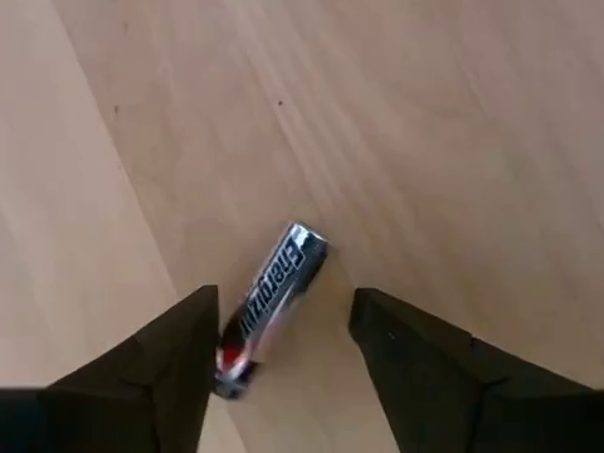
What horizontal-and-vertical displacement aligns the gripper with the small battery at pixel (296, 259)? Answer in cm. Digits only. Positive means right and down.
-0.1, -1.4
